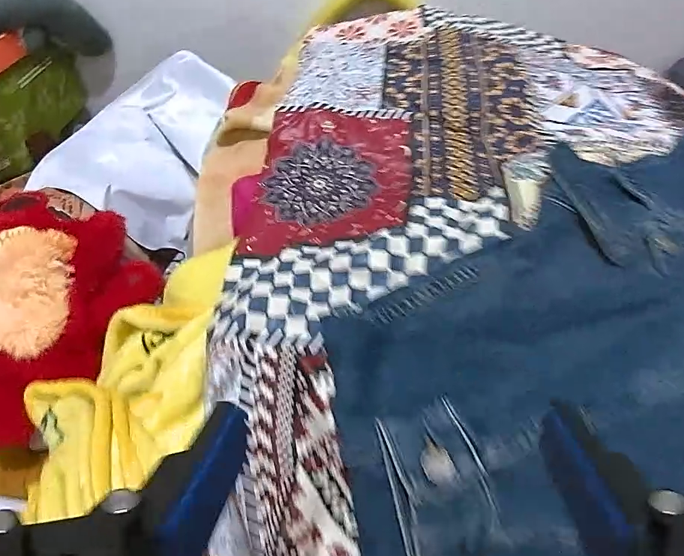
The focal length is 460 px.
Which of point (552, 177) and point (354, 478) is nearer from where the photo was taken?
point (354, 478)

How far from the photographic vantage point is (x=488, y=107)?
0.499 metres

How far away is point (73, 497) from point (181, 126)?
0.627 metres

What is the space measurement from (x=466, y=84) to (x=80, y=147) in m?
0.610

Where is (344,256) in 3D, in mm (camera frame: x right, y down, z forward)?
(2, -17, 362)

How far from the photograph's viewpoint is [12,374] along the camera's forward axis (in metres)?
0.345

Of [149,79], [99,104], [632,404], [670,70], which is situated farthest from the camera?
[99,104]

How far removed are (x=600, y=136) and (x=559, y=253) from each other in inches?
8.97

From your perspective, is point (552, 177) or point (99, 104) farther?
point (99, 104)

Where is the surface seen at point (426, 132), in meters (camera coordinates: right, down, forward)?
(0.093, -0.165, 0.497)

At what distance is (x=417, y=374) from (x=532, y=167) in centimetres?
24.1

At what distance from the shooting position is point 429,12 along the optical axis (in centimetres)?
61.7

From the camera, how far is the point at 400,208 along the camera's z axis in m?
0.413

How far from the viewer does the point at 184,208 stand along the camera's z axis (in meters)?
0.622

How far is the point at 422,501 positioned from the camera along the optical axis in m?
0.236

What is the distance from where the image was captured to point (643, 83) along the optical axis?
55.3 cm

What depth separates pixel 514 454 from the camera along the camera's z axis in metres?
0.239

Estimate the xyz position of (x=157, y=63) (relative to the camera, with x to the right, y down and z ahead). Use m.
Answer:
(-0.643, -0.720, 1.356)

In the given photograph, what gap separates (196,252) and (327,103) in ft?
0.757

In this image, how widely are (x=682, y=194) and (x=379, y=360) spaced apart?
0.287 m

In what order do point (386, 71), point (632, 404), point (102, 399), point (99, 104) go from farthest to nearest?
point (99, 104) → point (386, 71) → point (102, 399) → point (632, 404)

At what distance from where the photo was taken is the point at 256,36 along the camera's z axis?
4.292 ft

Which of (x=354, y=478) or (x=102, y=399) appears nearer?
(x=354, y=478)
